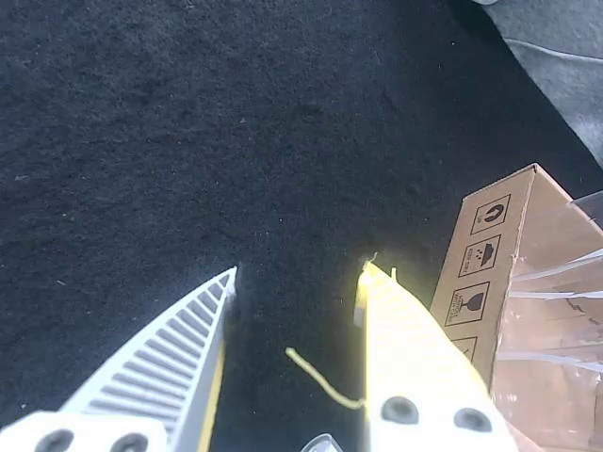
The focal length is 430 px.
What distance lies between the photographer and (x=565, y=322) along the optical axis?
29.0 cm

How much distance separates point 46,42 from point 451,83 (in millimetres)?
266

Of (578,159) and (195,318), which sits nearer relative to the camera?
(195,318)

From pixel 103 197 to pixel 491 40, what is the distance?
35.3 cm

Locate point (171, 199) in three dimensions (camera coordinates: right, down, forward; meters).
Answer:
(-0.053, -0.010, 0.188)

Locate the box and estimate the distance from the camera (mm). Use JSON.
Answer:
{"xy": [491, 255], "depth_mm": 225}

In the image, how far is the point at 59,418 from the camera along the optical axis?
0.245 feet

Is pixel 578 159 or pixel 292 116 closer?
pixel 292 116

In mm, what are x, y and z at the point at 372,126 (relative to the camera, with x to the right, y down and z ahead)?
(50, -59, 266)

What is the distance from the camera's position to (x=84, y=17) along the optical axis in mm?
197

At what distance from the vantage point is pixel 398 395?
84mm

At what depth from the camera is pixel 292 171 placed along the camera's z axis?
0.225 metres

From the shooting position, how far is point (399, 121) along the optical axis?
28.0cm

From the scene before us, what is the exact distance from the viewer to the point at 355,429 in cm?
19.4

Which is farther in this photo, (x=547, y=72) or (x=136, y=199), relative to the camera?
(x=547, y=72)

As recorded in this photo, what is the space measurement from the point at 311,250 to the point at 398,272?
55 millimetres

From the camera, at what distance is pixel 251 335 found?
18.5 cm

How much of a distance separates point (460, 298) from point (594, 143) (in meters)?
0.283
